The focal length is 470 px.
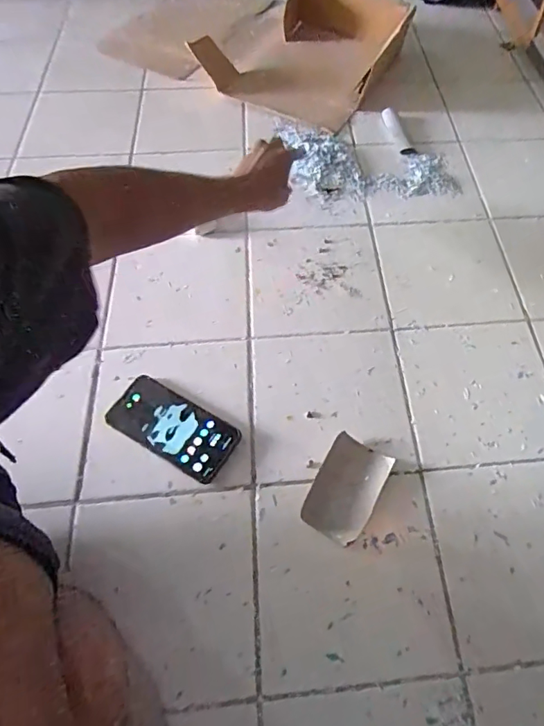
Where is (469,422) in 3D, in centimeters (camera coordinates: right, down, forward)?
(25.8, 7.5, 58.9)

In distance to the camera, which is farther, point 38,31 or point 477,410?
point 38,31

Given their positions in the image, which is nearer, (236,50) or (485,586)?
(485,586)

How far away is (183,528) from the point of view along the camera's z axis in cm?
55.8

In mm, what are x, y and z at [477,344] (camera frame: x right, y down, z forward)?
(295, -28, 639)

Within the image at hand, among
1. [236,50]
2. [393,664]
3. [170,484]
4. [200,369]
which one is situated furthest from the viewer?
[236,50]

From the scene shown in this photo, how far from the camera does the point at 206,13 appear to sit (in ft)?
3.717

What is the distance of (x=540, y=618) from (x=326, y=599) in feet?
0.742

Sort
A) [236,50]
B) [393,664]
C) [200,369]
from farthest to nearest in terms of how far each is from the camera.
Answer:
[236,50] → [200,369] → [393,664]

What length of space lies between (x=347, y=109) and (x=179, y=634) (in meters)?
0.935

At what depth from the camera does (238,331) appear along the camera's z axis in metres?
0.668

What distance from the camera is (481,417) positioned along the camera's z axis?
590 mm

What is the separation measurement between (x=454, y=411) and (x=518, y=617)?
233mm

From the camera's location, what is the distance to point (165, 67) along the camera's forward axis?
0.999 meters

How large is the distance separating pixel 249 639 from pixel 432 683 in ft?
0.611

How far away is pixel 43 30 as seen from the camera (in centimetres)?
108.2

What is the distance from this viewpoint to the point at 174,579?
535 mm

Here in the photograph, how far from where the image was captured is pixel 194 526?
0.558 meters

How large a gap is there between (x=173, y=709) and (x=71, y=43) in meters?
1.208

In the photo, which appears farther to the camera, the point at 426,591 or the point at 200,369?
the point at 200,369

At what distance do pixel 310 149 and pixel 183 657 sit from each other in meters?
0.757

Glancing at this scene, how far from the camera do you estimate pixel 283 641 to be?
49.9cm

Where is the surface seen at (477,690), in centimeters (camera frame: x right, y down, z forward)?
(20.6, 32.1, 46.5)
